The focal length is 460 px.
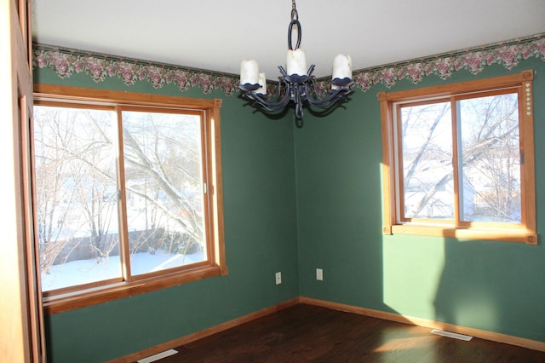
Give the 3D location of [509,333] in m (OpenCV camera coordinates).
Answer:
(1.85, 1.19, 3.60)

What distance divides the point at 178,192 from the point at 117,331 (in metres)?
1.22

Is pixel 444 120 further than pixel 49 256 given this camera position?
Yes

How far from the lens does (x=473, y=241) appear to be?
12.3 feet

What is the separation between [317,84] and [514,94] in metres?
1.81

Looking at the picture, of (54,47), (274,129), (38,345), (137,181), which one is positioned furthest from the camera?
(274,129)

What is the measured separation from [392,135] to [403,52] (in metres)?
0.84

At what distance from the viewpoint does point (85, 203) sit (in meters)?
3.45

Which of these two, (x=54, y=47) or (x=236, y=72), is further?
(x=236, y=72)

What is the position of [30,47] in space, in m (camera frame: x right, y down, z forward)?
(-0.74, -0.41, 1.41)

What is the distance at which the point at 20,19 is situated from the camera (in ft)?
3.32

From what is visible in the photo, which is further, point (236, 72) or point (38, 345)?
point (236, 72)

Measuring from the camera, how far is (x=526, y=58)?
11.3ft

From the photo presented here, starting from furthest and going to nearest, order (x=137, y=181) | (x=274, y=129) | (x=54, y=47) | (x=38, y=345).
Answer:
(x=274, y=129) > (x=137, y=181) > (x=54, y=47) > (x=38, y=345)

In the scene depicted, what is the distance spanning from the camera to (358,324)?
4188 mm

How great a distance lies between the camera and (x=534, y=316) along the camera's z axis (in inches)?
138

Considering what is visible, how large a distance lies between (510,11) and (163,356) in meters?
3.39

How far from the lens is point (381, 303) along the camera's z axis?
14.3ft

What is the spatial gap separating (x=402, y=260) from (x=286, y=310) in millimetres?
1298

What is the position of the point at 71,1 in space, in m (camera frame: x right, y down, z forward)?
(-1.02, -0.91, 2.33)

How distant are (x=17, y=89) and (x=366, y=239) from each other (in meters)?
3.93

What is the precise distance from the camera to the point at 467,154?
389 centimetres

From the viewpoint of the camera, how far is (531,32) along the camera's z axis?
10.6 feet
